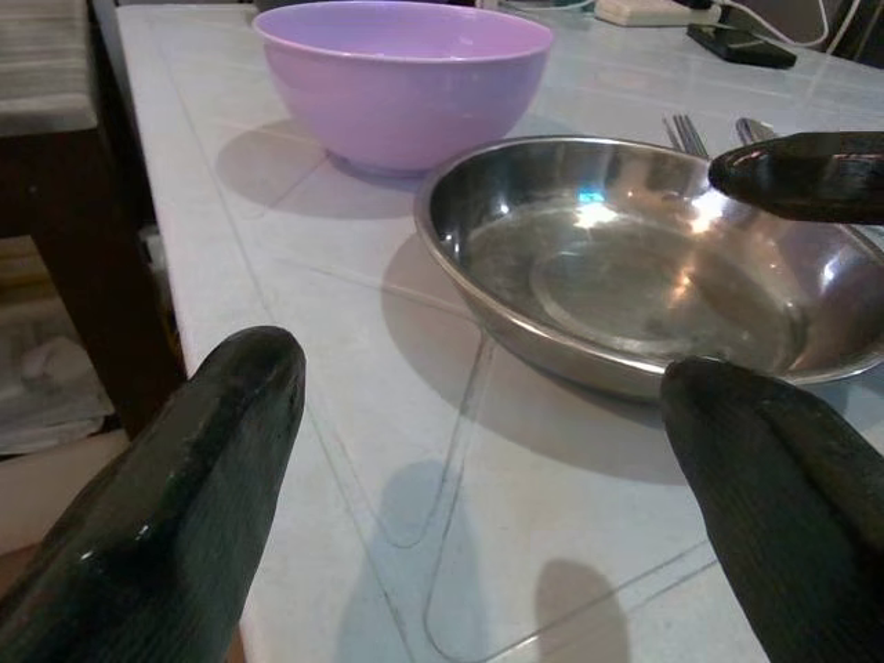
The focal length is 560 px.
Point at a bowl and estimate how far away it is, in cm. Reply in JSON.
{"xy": [401, 86], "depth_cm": 22.3}
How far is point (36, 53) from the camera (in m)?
0.42
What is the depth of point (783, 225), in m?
0.22
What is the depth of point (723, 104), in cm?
44.9
